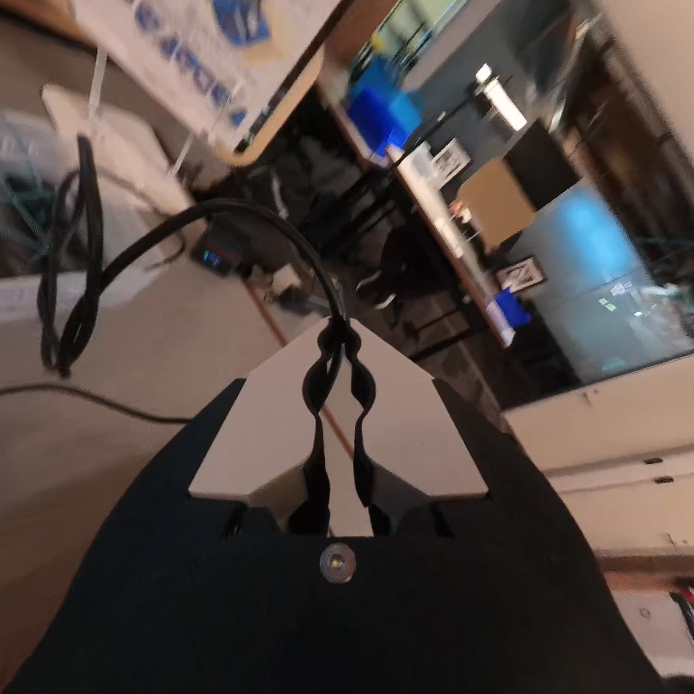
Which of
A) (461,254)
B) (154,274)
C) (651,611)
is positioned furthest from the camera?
(651,611)

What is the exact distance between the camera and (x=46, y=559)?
0.290 metres

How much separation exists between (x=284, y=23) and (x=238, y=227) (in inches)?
11.61

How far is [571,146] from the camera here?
121.81 inches

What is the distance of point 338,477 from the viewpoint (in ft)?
1.979

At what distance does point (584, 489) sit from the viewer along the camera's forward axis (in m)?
3.800

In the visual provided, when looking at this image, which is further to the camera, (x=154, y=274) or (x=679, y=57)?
(x=679, y=57)

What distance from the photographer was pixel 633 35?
255.3cm

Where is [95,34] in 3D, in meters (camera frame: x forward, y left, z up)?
(0.413, 0.341, 0.423)

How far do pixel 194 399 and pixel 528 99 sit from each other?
4145 millimetres

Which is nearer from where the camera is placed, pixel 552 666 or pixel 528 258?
pixel 552 666

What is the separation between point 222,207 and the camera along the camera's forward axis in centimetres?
13.9

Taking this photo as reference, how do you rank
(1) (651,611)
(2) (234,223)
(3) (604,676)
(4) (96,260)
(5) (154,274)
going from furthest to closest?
1. (1) (651,611)
2. (2) (234,223)
3. (5) (154,274)
4. (4) (96,260)
5. (3) (604,676)

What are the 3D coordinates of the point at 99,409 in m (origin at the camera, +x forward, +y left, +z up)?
(0.370, 0.301, -0.075)

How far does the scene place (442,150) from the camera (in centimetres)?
229.4

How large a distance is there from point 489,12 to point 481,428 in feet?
14.491

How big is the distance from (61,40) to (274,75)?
0.462 metres

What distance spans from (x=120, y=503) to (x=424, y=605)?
60 millimetres

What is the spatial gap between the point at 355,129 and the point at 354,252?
111.7 cm

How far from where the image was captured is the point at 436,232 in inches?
61.48

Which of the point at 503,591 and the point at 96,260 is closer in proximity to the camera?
the point at 503,591

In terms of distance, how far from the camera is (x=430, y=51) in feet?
10.446

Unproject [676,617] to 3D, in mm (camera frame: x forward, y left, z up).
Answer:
(2911, -3023, -2484)
